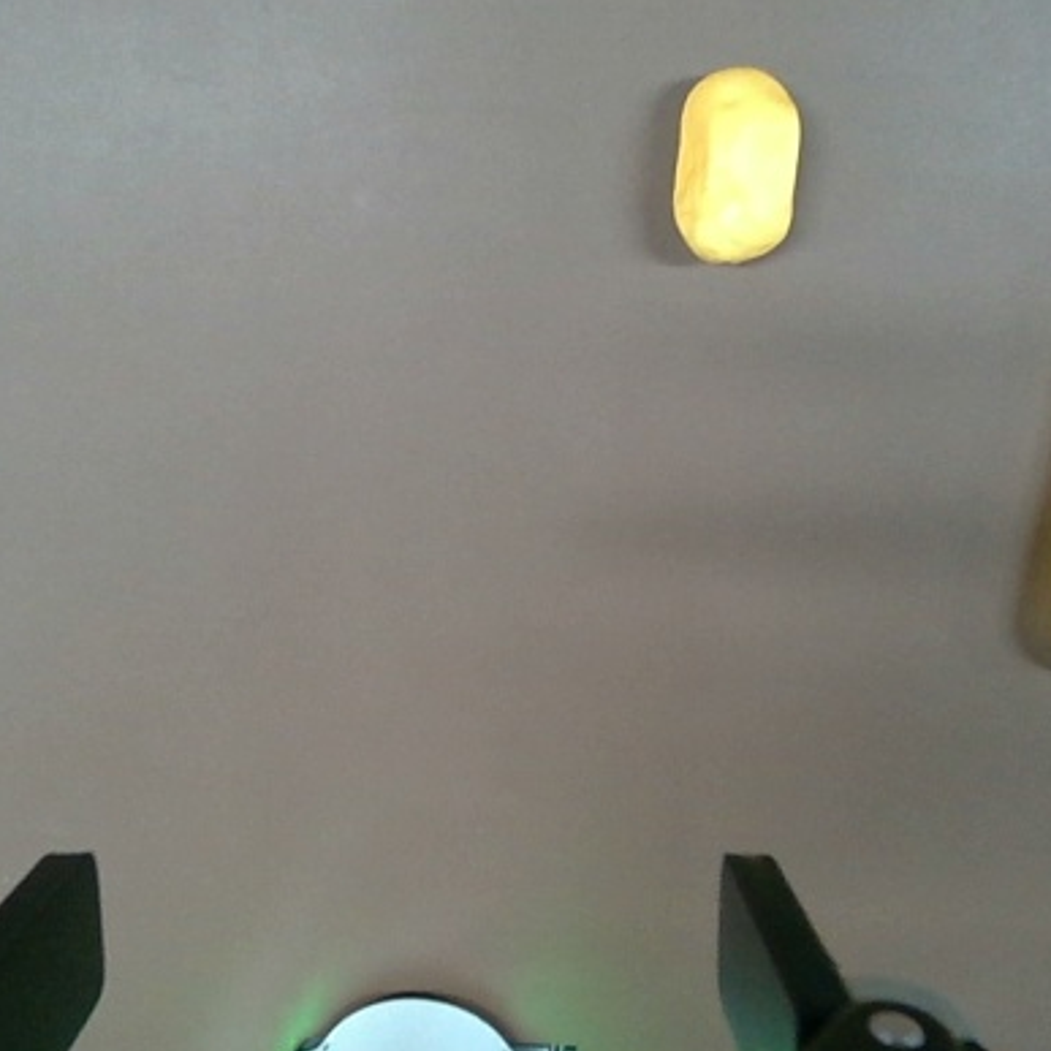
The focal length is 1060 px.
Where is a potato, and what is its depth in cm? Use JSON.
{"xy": [737, 115], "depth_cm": 50.8}
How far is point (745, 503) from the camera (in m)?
0.609
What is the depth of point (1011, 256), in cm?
55.9
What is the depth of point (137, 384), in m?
0.611
